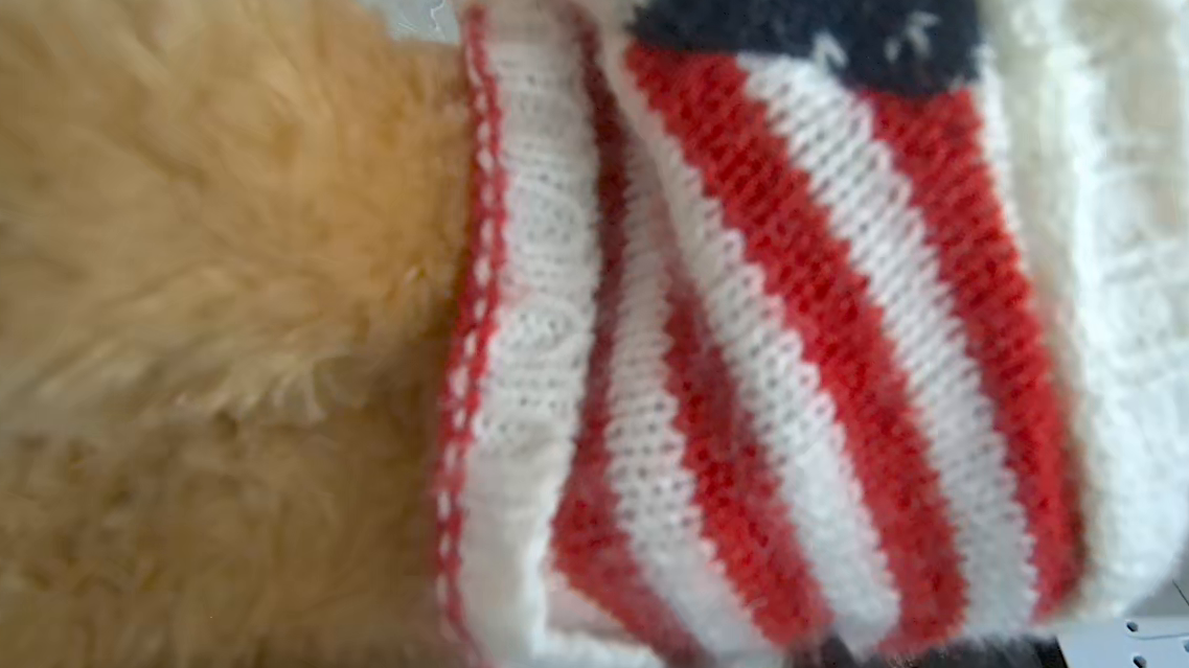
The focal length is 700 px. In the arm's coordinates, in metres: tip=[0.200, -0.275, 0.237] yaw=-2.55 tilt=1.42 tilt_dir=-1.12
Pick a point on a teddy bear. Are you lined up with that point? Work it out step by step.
Teddy bear: pixel (511, 352)
Spot straight below the gripper: (663, 660)
Gap right in the image ≈ -0.044 m
Gap up in the image ≈ 0.005 m
Image right, in the arm's axes = (cos(yaw), sin(yaw)) = (cos(-2.55), sin(-2.55)) = (-0.830, -0.558)
Image up, in the arm's axes = (-sin(yaw), cos(yaw)) = (0.558, -0.830)
Move = gap right × image right + gap up × image up = -0.044 × (-0.830, -0.558) + 0.005 × (0.558, -0.830) = (0.039, 0.020) m
Target = tip + move = (0.200, -0.275) + (0.039, 0.020) = (0.239, -0.255) m
Distance to move = √(0.039² + 0.020²) = 0.044 m
Lined up (within 0.02 m)? 0.044 ≥ 0.02, so no
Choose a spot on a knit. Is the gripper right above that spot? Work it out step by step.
Knit: pixel (714, 156)
Spot straight below the gripper: (663, 660)
Gap right in the image ≈ -0.041 m, ignoring height (the point only appears right of the landing spot because of the viewpoint)
Gap up in the image ≈ 0.011 m
Image right, in the arm's axes = (cos(yaw), sin(yaw)) = (cos(-2.55), sin(-2.55)) = (-0.830, -0.558)
Image up, in the arm's axes = (-sin(yaw), cos(yaw)) = (0.558, -0.830)
Move = gap right × image right + gap up × image up = -0.041 × (-0.830, -0.558) + 0.011 × (0.558, -0.830) = (0.040, 0.014) m
Target = tip + move = (0.200, -0.275) + (0.040, 0.014) = (0.240, -0.261) m
Distance to move = √(0.040² + 0.014²) = 0.042 m
Lined up (within 0.02 m)? 0.042 ≥ 0.02, so no
